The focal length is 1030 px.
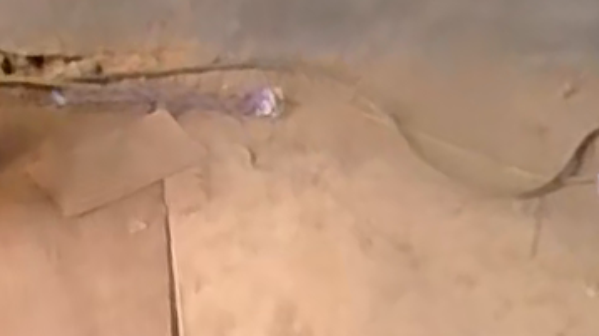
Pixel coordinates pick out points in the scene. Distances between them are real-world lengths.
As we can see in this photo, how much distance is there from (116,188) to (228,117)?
204 mm

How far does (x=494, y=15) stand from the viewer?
1.652 metres

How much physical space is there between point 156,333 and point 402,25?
2.280ft

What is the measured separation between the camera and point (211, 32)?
1.503m

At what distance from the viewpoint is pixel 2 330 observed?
1.165 m

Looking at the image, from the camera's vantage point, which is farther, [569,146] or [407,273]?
[569,146]

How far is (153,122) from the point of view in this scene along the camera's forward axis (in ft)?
4.603

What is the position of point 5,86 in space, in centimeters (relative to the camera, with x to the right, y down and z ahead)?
(-40.2, -11.2, 138.6)

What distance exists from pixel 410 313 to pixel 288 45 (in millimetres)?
550

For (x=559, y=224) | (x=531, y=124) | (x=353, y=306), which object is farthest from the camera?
(x=531, y=124)

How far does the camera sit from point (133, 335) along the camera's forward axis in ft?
4.036

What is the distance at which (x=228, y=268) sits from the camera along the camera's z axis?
1.299 metres

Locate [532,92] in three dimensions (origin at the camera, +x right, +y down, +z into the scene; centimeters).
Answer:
(35.4, -11.6, 159.7)

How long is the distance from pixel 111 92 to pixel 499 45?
63.2cm

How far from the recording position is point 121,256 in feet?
4.204

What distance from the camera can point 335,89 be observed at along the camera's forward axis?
157.6cm

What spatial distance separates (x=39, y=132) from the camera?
1.363 metres

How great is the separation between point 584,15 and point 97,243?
0.856 meters

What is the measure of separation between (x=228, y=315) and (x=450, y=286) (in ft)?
0.945

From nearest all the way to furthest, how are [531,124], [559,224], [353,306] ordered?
[353,306] < [559,224] < [531,124]

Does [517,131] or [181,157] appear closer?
[181,157]

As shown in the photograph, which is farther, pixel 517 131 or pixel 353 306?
pixel 517 131

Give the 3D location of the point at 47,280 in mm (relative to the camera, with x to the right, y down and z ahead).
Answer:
(-301, 134, 1225)
